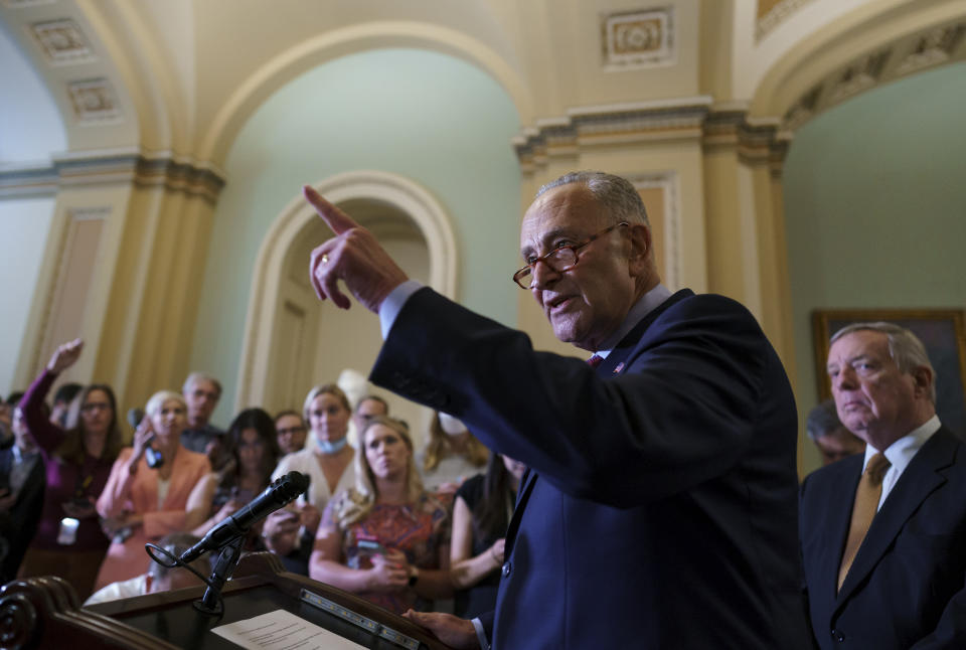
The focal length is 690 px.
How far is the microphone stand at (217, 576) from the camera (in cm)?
117.0
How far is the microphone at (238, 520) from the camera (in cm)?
120.3
